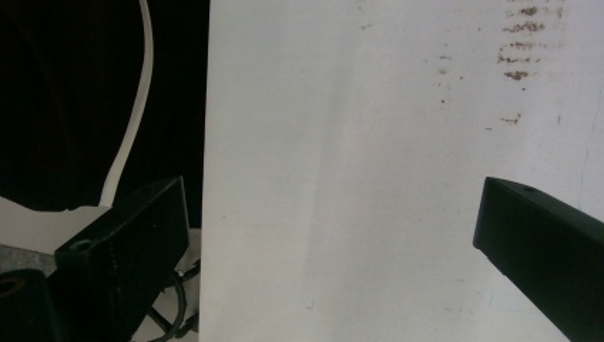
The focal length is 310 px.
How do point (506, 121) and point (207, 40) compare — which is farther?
point (207, 40)

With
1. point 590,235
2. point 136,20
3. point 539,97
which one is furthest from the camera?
point 136,20

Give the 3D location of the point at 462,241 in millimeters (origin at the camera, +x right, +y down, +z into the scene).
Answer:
(131, 58, 252)

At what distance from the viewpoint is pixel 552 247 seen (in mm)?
70

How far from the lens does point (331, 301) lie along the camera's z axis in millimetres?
269

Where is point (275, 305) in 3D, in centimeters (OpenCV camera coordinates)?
(-2.3, 12.0, 27.3)

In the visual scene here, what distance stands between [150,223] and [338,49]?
204mm

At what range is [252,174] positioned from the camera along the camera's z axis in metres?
0.26

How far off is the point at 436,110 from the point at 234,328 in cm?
25.5

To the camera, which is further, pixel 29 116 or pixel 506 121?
pixel 29 116

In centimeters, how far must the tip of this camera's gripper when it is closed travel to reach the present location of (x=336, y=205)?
14.7

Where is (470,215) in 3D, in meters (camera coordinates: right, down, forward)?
(0.136, 0.037, 0.248)

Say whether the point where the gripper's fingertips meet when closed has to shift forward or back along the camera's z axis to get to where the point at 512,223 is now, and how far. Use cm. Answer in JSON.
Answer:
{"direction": "back", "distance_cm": 3.1}

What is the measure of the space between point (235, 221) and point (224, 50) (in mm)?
141

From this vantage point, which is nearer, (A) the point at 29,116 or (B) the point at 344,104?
(B) the point at 344,104

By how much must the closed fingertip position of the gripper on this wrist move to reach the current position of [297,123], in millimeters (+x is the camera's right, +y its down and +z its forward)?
(-12, -45, 137)

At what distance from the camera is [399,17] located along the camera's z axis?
0.23 m

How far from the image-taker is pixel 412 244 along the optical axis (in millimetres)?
256

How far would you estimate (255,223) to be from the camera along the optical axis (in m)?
0.26

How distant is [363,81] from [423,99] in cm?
4.8

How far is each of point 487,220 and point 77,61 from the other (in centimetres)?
35.7

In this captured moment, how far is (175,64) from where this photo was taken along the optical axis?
0.948 ft

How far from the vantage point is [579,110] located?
231 mm

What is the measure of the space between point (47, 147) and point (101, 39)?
0.425 ft

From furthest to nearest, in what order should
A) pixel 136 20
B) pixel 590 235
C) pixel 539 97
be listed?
pixel 136 20
pixel 539 97
pixel 590 235

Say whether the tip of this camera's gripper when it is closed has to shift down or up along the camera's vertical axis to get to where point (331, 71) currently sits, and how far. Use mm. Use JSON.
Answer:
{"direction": "up", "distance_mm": 83}

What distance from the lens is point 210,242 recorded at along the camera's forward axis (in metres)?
0.27
